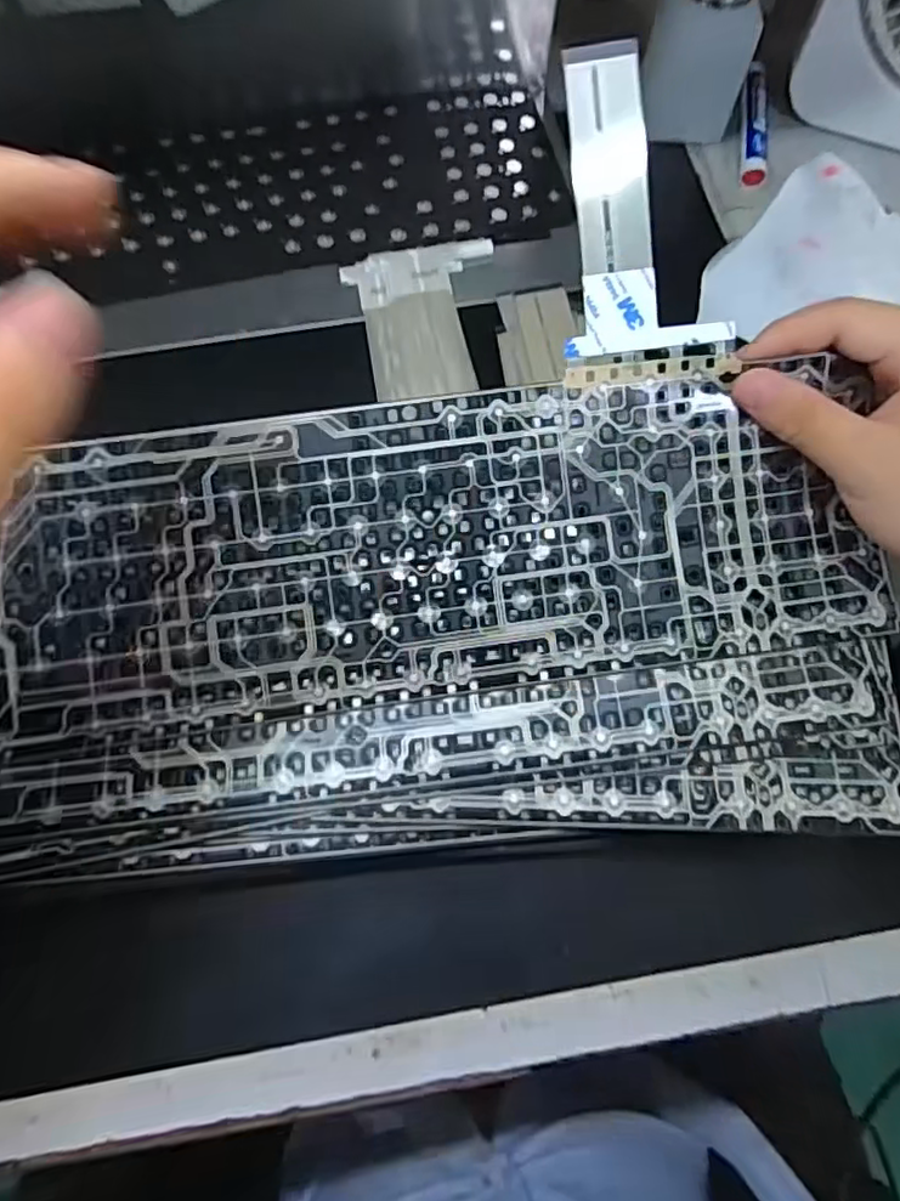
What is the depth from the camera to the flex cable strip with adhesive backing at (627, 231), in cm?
27.3
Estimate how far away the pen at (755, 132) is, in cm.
45.5
